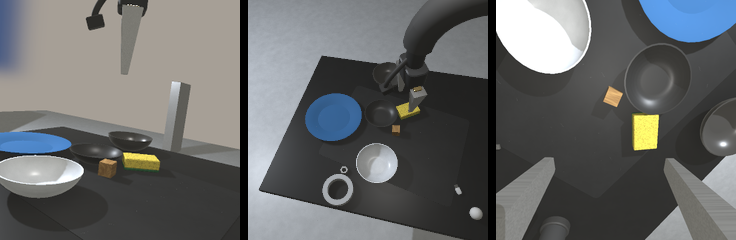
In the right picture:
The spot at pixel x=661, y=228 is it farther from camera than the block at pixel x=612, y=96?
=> Yes.
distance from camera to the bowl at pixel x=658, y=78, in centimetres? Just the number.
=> 30.9
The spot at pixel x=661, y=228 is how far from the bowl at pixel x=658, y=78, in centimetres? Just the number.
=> 179.9
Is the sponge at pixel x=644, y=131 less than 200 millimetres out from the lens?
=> No.
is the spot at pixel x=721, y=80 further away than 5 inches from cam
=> Yes.
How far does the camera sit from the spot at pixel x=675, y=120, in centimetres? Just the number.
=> 35.3
